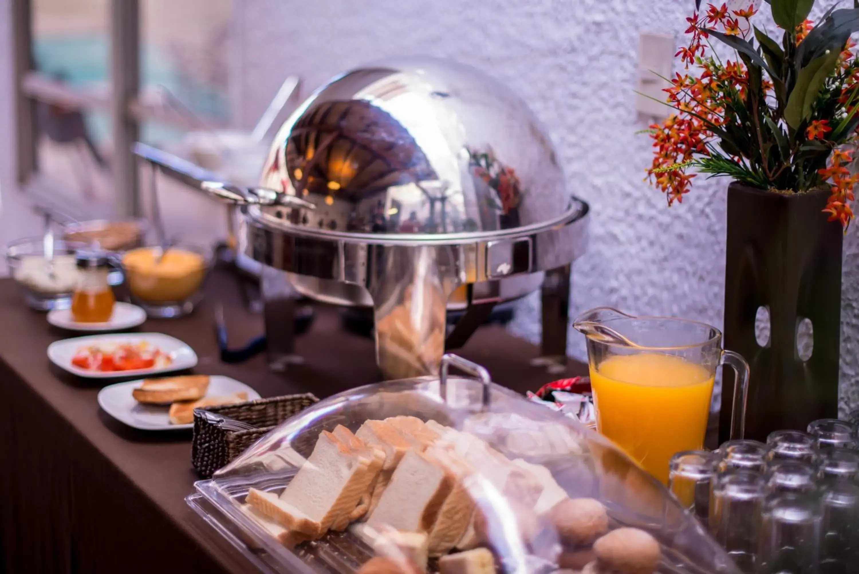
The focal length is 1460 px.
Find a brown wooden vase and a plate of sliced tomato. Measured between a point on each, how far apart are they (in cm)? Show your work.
Brown wooden vase: at (791, 294), depth ~ 148.6 cm
Plate of sliced tomato: at (122, 355), depth ~ 193.0 cm
Difference in the image plane ~ 77.7 cm
Depth difference = 193.0 - 148.6 = 44.4 cm
Distance = sqrt(difference in the image plane**2 + depth difference**2) = sqrt(77.7**2 + 44.4**2) = 89.5 cm
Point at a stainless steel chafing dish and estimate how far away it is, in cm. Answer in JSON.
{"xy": [412, 206], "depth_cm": 169.1}
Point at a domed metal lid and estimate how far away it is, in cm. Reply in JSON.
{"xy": [416, 156], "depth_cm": 170.2}
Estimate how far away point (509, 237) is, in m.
1.71
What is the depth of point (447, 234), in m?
1.70
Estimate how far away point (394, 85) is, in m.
1.77
